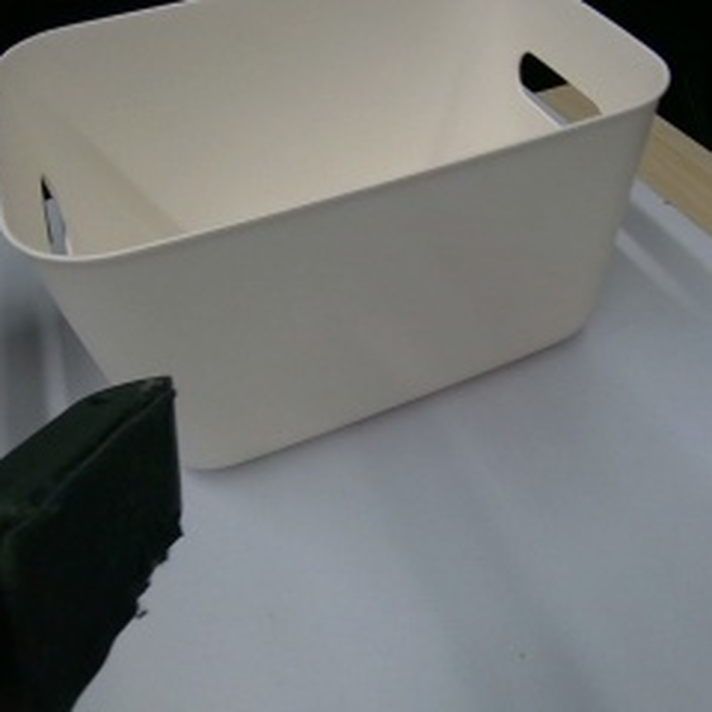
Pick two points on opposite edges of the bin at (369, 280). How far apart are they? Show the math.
Real span ≈ 24.7 cm
Opposite edges: (4, 234), (615, 234)
Span in pixels = 615 - 4 = 611 px
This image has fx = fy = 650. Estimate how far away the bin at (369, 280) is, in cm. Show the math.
Distance from the camera = focal length × real span / span in pixels = 650 × 24.7 / 611 = 26.3 cm
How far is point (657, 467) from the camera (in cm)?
30.5
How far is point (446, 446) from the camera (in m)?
0.321
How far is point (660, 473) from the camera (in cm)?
30.3
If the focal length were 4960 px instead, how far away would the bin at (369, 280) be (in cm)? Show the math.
Distance from the camera = focal length × real span / span in pixels = 4960 × 24.7 / 611 = 200.5 cm
